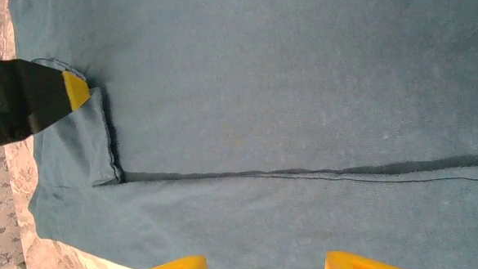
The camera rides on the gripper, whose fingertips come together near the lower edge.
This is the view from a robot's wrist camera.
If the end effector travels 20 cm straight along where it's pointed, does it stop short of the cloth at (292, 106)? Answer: no
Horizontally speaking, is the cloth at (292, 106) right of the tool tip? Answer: yes
